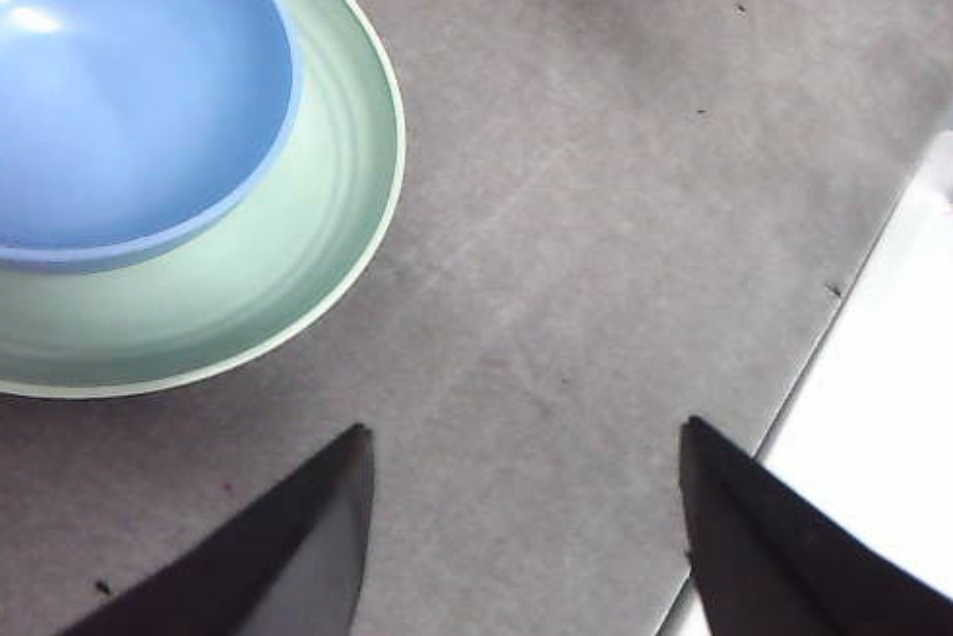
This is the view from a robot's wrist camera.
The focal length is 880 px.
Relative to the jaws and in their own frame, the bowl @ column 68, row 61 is 15.0 centimeters to the left, 2.4 centimeters up and 18.4 centimeters forward.
